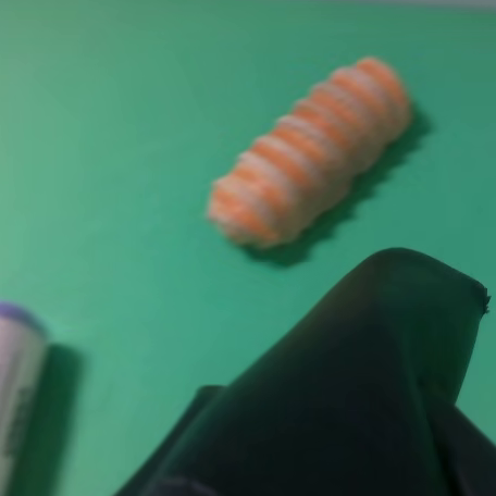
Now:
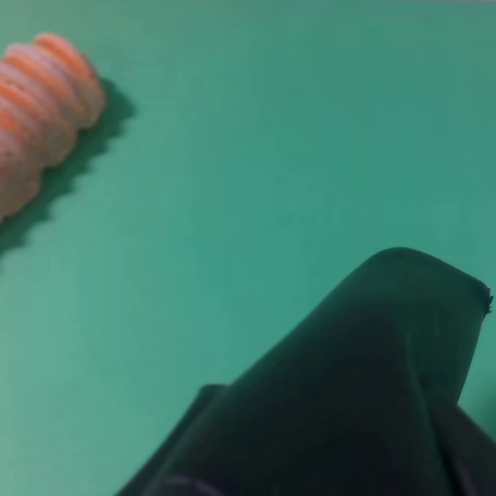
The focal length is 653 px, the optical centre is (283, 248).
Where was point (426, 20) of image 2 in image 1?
out of view
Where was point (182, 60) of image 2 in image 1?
[480, 83]
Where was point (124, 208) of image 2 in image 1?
[418, 215]
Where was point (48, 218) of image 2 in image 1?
[352, 217]
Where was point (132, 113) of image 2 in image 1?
[431, 130]
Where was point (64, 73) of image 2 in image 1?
[382, 94]
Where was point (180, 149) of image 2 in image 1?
[472, 166]
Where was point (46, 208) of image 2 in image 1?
[351, 209]
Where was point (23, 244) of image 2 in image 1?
[331, 237]
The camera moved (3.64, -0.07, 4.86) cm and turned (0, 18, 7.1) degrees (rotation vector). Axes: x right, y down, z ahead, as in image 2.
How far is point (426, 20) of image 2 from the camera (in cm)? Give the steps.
Same point in image 1: out of view, so can't triangulate
Depth by eye ≈ 41.1 cm
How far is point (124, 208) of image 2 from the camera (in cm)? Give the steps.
Same point in image 1: (418, 215)
Lens distortion: small
Corrected for the turn = (418, 215) rotated by (0, -18, -7.1) degrees = (206, 212)
Shift in x = 206 - 124 = 82 px
Pixels from centre = 206 - 283 = -77 px
Depth = (focal length · move right - pixels from centre · move ahead) / shift = (653 · 3.64 - (-77) · 4.86) / 82 = (2376.92 - (-374.22)) / 82 = 2751.14 / 82 = 33.6 cm
